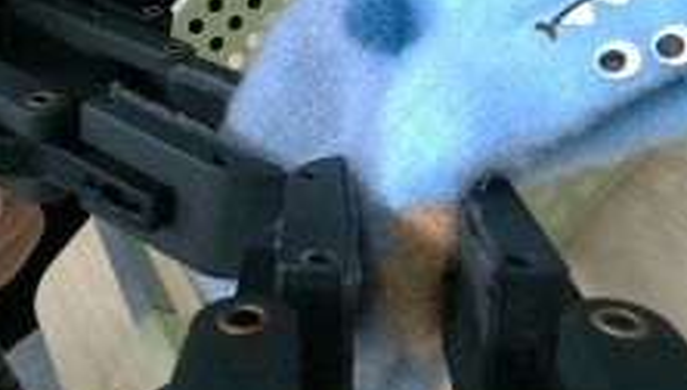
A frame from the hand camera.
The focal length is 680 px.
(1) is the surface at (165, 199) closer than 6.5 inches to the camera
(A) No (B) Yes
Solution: B
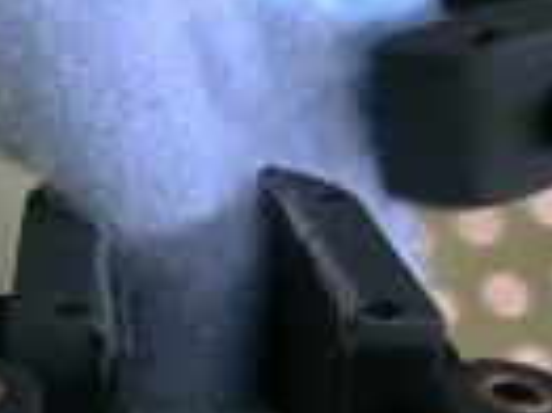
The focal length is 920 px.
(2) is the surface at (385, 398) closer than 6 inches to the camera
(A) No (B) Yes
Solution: B
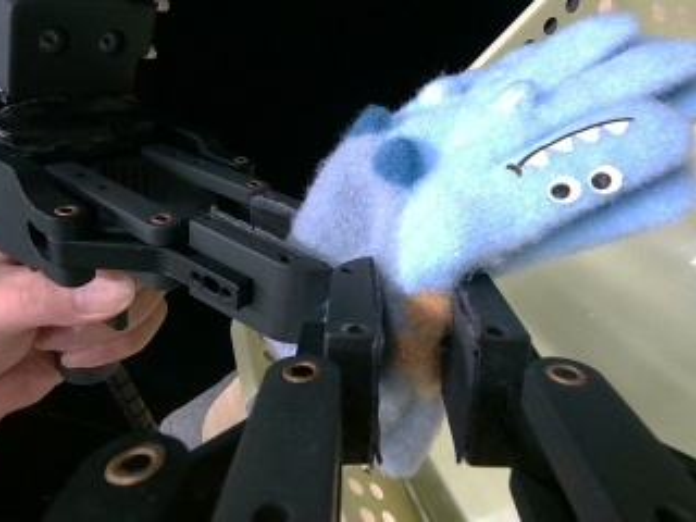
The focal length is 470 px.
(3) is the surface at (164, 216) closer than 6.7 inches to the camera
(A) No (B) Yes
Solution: B
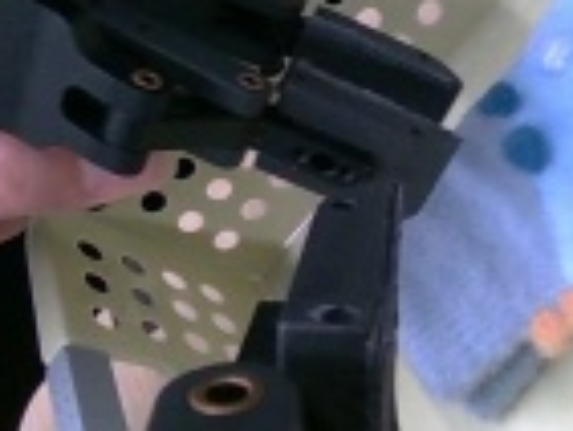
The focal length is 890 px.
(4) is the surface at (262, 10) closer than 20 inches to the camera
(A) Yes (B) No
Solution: A
